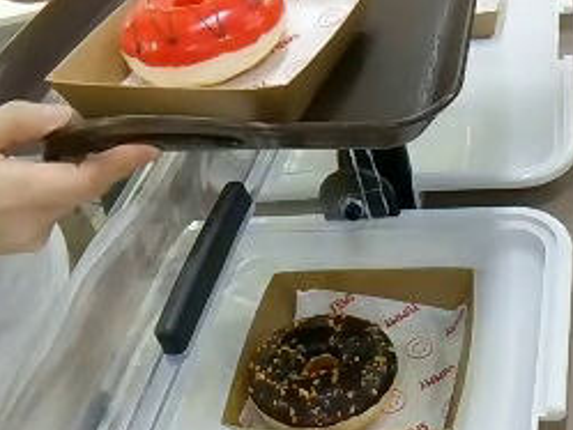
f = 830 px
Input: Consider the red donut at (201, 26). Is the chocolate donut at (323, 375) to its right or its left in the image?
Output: right
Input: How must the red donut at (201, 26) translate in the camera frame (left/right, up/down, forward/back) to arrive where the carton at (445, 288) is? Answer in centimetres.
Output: 13.2cm right, 13.7cm down, 14.9cm forward
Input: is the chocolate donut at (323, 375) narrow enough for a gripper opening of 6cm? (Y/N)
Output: N
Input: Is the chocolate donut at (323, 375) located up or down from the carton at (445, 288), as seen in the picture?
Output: down
